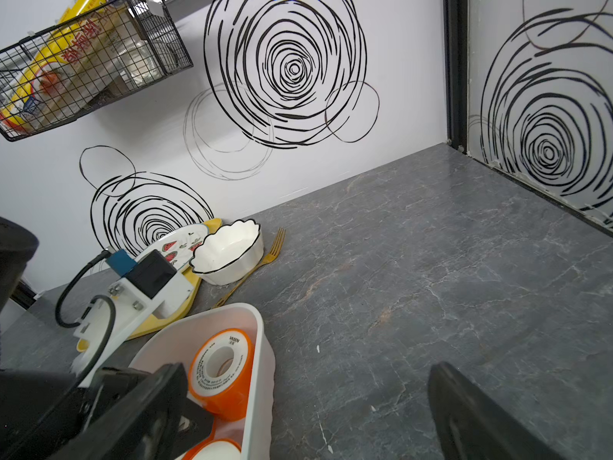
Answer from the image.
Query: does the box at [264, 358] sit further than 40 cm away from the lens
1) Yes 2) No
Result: 2
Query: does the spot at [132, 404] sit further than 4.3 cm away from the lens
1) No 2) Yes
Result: 2
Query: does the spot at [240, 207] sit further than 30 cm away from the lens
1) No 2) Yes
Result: 2
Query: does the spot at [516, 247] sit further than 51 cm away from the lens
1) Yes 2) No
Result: 2
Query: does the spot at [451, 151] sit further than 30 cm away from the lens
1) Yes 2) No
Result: 1
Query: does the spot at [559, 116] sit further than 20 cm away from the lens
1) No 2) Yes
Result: 2
